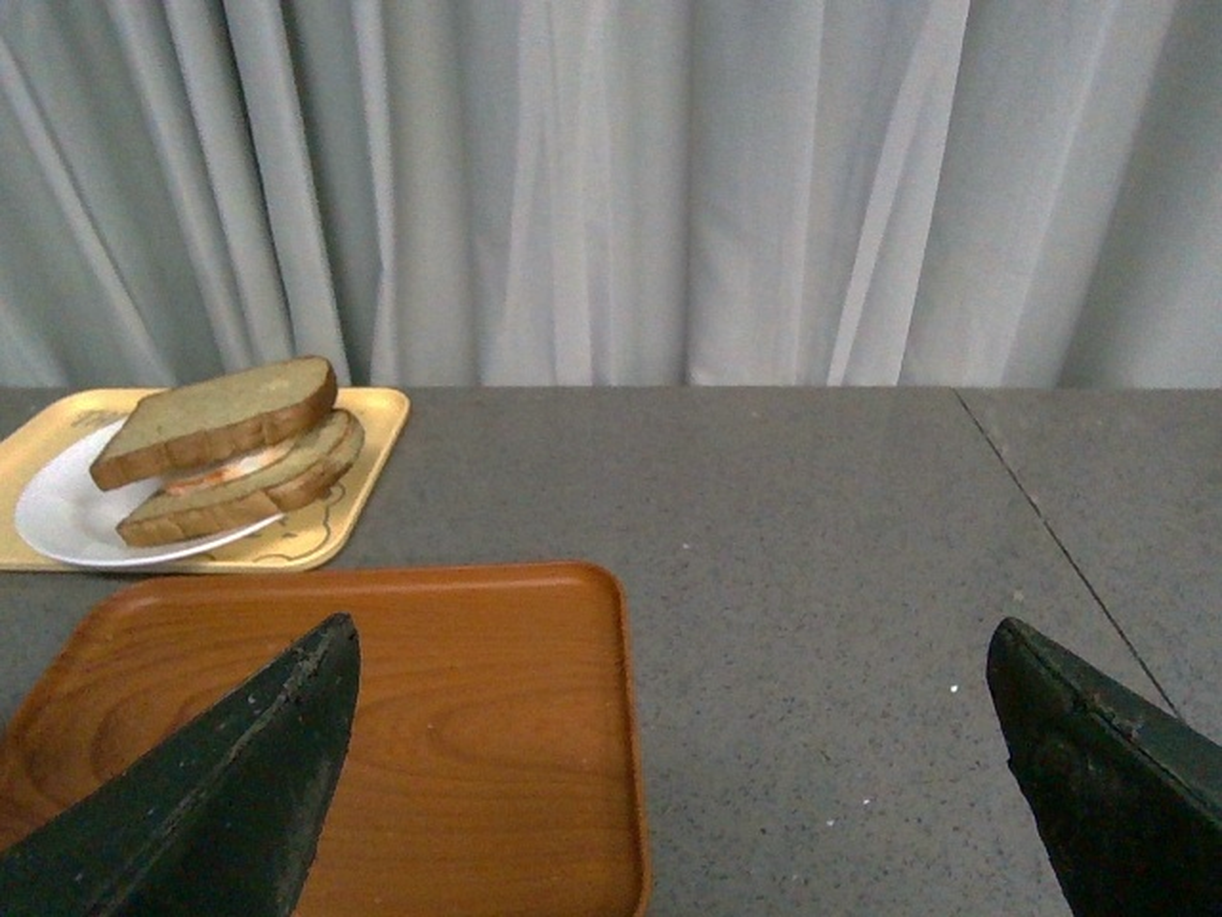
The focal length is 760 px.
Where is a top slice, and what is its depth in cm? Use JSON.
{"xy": [218, 419], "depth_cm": 46.8}
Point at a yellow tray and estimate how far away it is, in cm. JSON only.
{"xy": [298, 543], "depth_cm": 50.2}
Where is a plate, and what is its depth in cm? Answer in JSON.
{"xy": [65, 516], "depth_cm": 51.1}
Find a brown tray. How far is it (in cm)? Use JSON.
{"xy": [489, 797], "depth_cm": 34.5}
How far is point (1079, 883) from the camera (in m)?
0.083
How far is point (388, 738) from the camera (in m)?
0.372
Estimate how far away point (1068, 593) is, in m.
0.456
